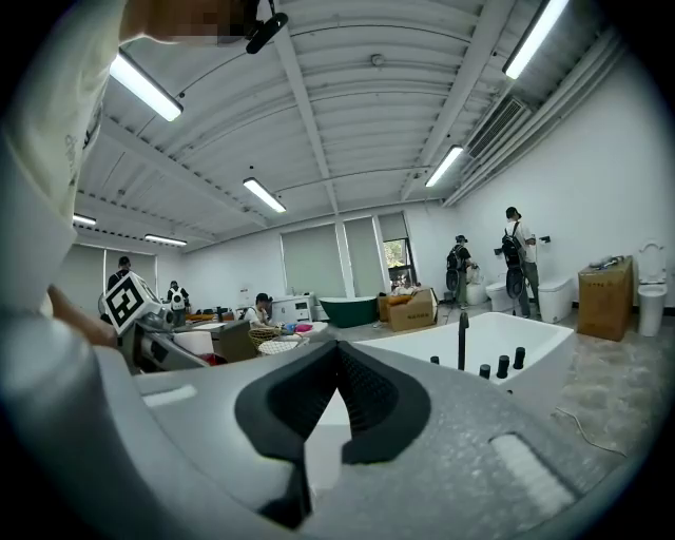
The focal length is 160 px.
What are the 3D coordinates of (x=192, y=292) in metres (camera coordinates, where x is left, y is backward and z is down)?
(4.778, -4.151, 0.829)

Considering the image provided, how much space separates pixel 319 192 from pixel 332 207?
653 millimetres

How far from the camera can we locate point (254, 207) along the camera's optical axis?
3.06 metres

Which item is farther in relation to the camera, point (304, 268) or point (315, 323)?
point (304, 268)

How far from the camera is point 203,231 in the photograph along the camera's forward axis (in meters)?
3.54

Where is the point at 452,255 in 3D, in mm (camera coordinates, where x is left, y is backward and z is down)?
(-2263, -2767, -231)

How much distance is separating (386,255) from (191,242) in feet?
19.28

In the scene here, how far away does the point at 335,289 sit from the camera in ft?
12.56

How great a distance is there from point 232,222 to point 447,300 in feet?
18.26

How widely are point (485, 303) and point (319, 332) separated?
129.94 inches

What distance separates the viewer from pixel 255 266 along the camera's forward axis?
3.99 meters

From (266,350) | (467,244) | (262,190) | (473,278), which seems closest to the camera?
(266,350)

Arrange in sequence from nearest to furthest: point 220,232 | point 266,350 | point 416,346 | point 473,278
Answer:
point 416,346 → point 266,350 → point 473,278 → point 220,232

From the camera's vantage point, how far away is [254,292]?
3941mm

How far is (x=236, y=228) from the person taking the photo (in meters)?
3.91

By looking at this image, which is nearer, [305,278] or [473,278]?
[473,278]

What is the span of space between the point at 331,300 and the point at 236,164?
3.02m

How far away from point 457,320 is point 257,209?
4433mm

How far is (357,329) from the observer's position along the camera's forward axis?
2932 millimetres

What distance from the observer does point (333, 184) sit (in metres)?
2.81

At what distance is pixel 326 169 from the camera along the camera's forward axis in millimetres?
2174

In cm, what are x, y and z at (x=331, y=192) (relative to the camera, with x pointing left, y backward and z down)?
(12.4, -283.9, -140.7)

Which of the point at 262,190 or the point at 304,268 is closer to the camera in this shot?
the point at 262,190
